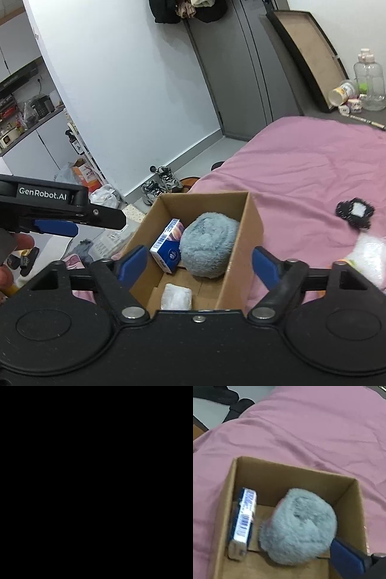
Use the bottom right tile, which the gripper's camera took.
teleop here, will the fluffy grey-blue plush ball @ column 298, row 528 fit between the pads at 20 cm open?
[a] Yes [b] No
a

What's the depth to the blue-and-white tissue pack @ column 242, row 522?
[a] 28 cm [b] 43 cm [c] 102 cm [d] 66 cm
a

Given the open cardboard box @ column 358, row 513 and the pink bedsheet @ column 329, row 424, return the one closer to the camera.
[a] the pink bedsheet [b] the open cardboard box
b

